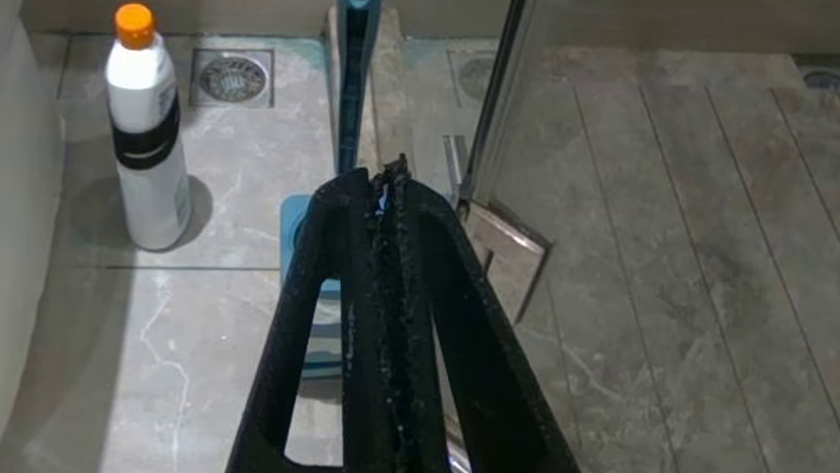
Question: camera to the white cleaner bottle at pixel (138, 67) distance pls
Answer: around 72.1 cm

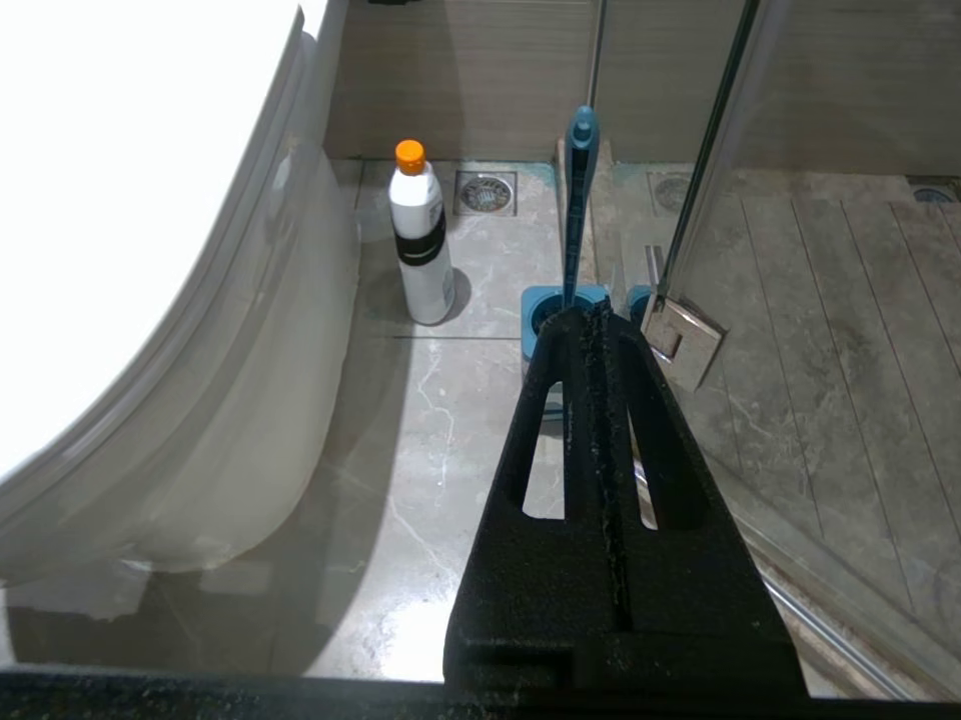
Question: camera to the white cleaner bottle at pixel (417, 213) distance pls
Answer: around 69.7 cm

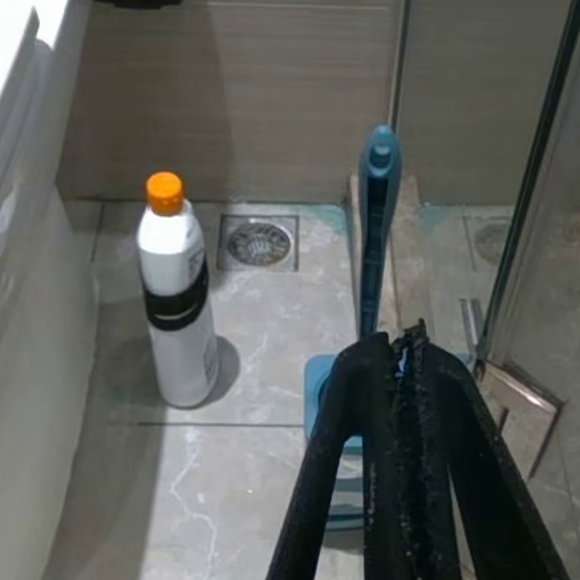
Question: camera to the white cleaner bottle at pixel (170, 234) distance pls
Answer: around 71.8 cm

